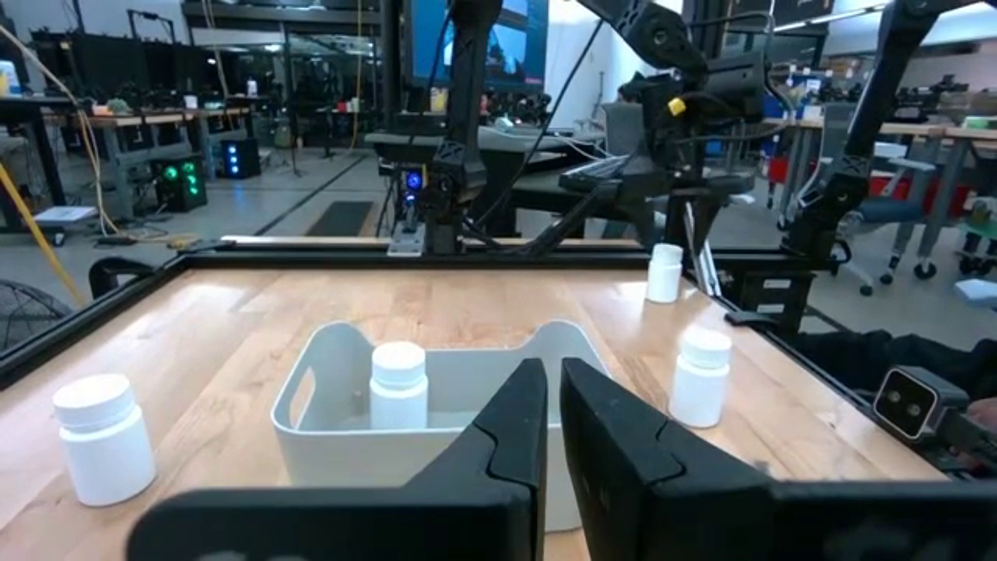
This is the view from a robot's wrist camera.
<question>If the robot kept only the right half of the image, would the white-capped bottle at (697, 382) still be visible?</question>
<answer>Yes</answer>
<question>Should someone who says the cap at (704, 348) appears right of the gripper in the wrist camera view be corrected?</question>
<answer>No</answer>
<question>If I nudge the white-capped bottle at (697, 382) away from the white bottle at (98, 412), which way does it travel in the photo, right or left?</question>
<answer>Right</answer>
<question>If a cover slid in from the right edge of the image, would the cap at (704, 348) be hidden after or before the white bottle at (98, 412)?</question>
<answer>Before</answer>
